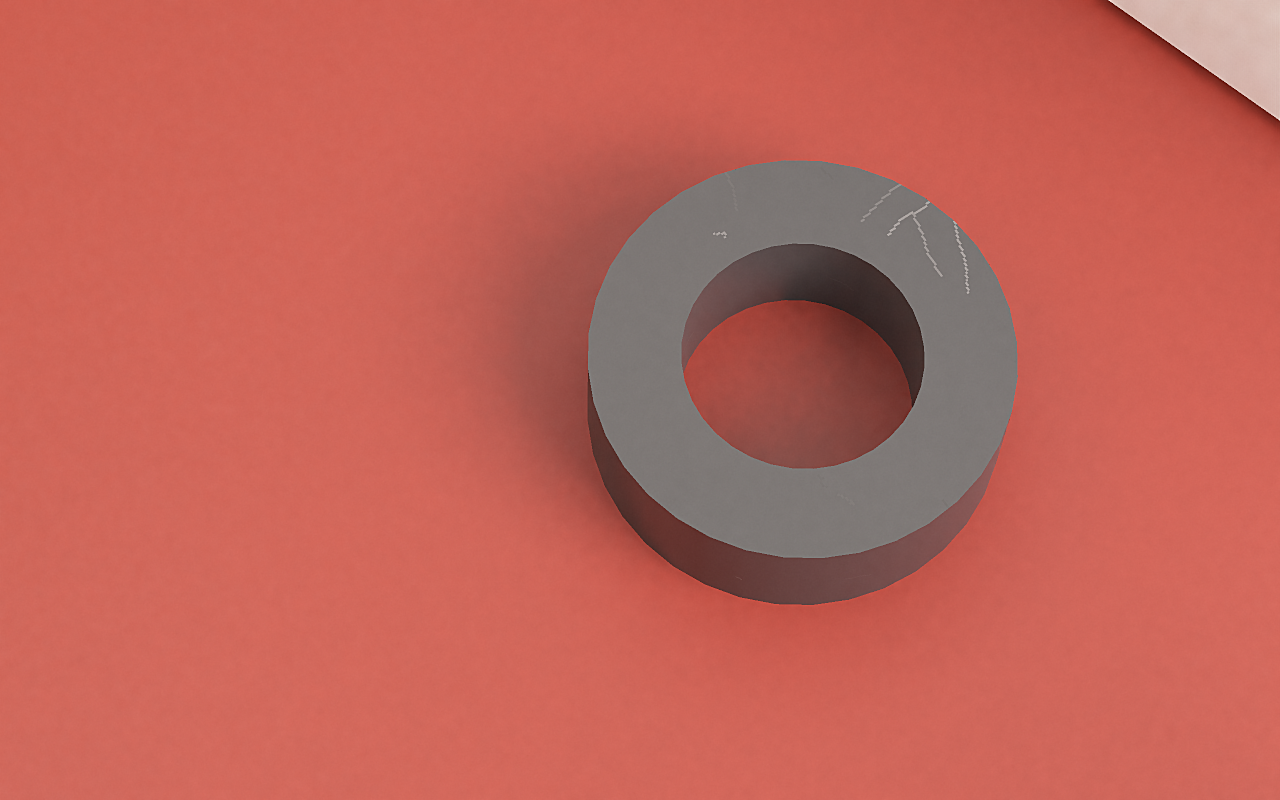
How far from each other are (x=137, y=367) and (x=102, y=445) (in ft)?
0.040

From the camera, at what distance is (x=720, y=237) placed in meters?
0.475

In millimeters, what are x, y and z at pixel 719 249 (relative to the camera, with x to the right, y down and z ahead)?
(11, -20, 474)

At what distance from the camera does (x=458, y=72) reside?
1.654ft

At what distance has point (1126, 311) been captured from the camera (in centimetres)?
49.2

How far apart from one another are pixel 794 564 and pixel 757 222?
0.156 feet

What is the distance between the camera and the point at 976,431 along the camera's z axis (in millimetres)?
465

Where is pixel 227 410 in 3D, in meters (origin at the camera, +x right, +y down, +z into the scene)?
(-0.056, 0.001, 0.485)

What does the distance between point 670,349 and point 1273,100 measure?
95mm

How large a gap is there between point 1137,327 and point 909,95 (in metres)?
0.047

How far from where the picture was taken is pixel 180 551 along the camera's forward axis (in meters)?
0.477

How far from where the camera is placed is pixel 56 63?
0.504m

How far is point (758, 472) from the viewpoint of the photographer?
462 millimetres

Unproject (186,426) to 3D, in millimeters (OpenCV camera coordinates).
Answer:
(-61, 4, 484)

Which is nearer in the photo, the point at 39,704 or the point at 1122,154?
the point at 39,704

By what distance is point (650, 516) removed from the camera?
468 millimetres

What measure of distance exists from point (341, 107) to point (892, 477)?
9.9 centimetres

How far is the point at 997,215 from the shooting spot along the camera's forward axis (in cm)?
49.7

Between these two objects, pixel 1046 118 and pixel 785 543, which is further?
pixel 1046 118
